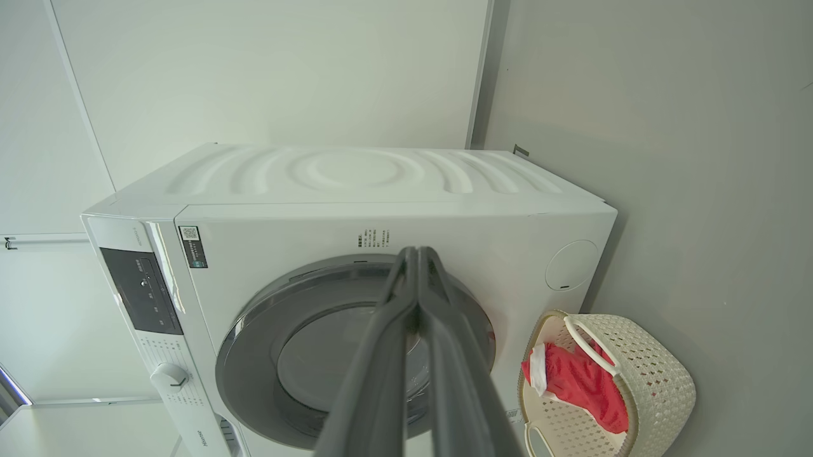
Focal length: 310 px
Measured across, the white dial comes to 5.3 centimeters.
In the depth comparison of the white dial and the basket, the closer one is the basket.
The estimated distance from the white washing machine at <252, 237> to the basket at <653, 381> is 56.9 centimeters.
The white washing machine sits 42.3 centimeters from the camera.
